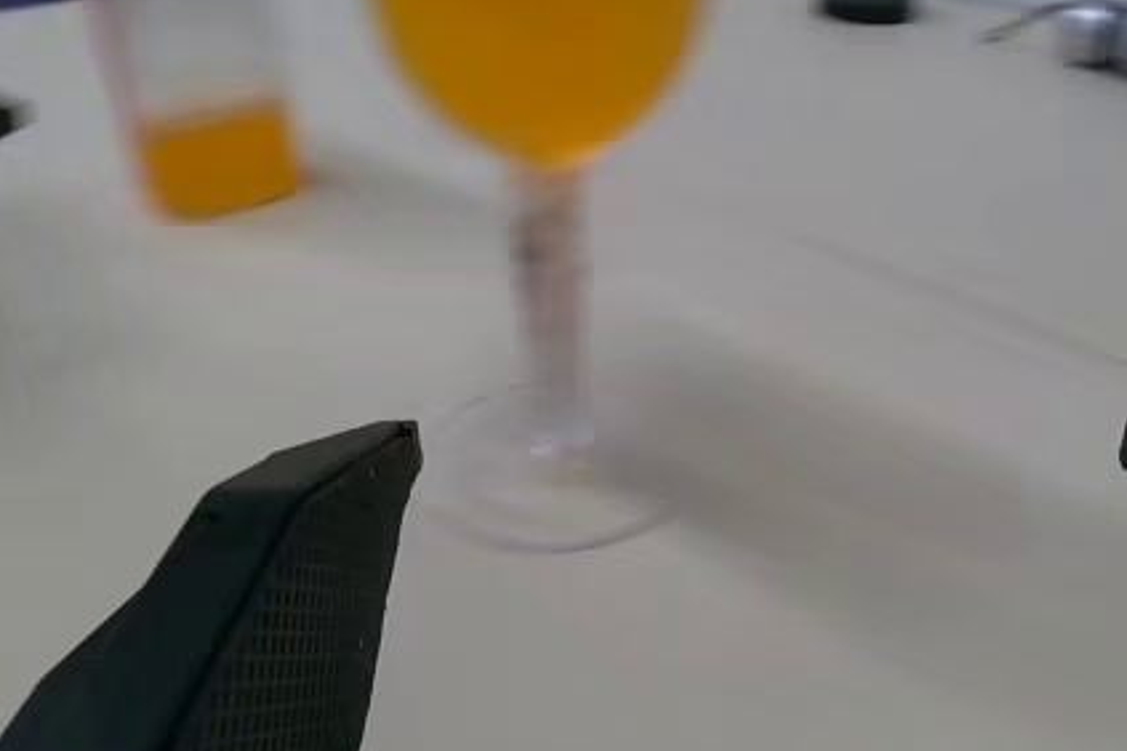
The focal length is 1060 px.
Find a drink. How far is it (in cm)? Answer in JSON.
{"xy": [219, 161], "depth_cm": 40.4}
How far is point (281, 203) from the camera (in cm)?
42.7
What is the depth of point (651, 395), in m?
0.297
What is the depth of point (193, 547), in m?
0.071
